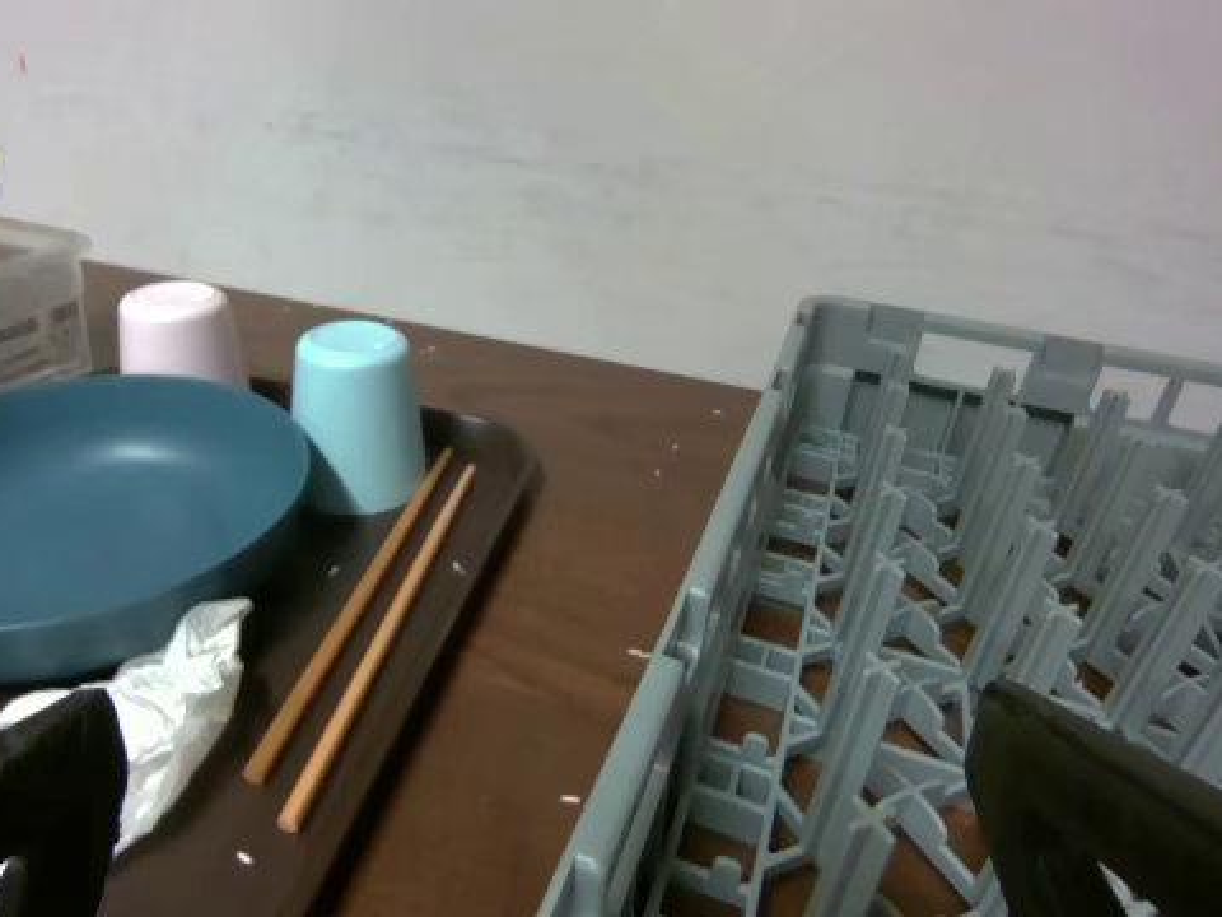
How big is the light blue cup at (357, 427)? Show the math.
True size: about 10.0 cm
Edges: (342, 321), (370, 513)
Size in the image = sqrt((370 - 342)^2 + (513 - 321)^2) = 194 px
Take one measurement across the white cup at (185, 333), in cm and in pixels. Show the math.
True size: about 5.2 cm
Edges: (180, 375), (192, 284)
Size in the image = sqrt((192 - 180)^2 + (375 - 284)^2) = 92 px
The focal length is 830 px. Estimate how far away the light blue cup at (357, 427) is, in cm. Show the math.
Distance = focal length * true size / size in the image = 830 * 10.0 / 194 = 42.8 cm
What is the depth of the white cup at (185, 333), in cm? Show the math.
Distance = focal length * true size / size in the image = 830 * 5.2 / 92 = 46.9 cm
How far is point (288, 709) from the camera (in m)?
0.309
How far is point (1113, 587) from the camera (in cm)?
36.3
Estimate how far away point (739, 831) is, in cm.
27.6
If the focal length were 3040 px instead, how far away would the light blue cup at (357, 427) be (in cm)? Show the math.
Distance = focal length * true size / size in the image = 3040 * 10.0 / 194 = 156.7 cm
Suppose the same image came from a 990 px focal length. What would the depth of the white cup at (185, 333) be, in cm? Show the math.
Distance = focal length * true size / size in the image = 990 * 5.2 / 92 = 56.0 cm
